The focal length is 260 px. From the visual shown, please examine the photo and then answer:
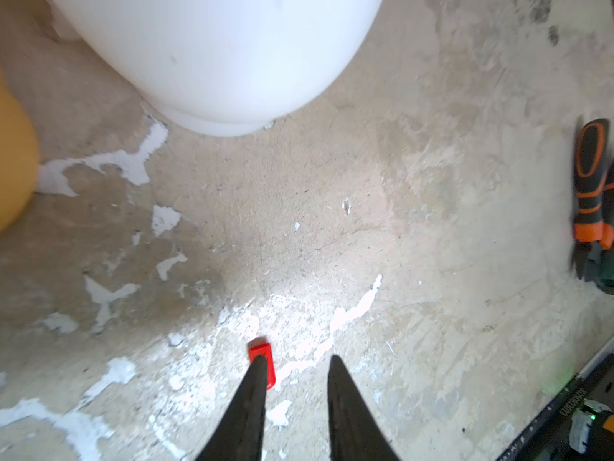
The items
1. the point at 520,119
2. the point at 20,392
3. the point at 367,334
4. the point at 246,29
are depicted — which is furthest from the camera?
the point at 520,119

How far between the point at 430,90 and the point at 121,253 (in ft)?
0.77

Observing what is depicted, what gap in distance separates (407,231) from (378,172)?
0.156 ft

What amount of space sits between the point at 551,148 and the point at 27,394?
1.426 ft

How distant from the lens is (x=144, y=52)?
0.07 meters

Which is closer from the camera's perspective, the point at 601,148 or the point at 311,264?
the point at 311,264

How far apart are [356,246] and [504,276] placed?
162 mm

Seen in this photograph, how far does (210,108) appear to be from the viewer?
8.6 centimetres

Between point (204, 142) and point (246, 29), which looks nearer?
point (246, 29)

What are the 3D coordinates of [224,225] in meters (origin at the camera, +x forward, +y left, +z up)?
(0.146, 0.047, 0.003)

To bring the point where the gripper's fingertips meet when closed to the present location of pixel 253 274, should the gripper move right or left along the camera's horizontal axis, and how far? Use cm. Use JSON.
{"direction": "left", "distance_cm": 3.0}

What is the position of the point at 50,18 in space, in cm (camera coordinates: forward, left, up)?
(11.2, 11.7, 9.0)

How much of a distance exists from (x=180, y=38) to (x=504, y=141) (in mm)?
280

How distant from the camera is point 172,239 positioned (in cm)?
13.6

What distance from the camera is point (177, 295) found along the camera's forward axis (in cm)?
13.7

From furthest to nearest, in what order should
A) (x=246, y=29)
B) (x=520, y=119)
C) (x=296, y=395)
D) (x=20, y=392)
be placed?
(x=520, y=119) > (x=296, y=395) > (x=20, y=392) > (x=246, y=29)

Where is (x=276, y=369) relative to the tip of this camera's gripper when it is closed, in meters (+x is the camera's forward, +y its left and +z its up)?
(0.063, 0.017, -0.031)

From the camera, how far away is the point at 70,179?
0.12 meters

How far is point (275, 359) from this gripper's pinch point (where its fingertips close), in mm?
70

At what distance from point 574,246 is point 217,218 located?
37.1 cm

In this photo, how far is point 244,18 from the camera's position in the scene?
0.199 feet

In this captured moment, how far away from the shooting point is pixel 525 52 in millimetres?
253

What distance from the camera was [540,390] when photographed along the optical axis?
266mm

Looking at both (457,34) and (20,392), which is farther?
(457,34)

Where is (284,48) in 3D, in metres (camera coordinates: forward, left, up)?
(0.070, 0.006, 0.047)

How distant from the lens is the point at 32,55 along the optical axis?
11.1 cm

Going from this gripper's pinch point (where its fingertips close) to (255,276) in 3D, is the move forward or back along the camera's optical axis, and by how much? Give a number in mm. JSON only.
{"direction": "forward", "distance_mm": 58}
